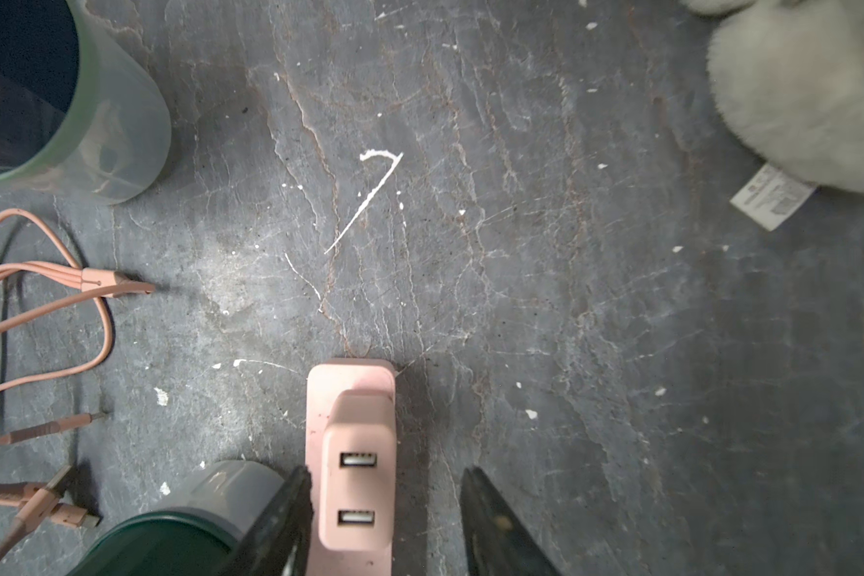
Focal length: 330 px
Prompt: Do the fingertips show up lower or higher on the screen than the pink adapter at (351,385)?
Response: In the photo, the fingertips appear lower than the pink adapter at (351,385).

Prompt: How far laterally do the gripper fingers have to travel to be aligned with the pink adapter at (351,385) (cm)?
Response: Measured sideways from the fingers, the position of the pink adapter at (351,385) is 2.0 cm left.

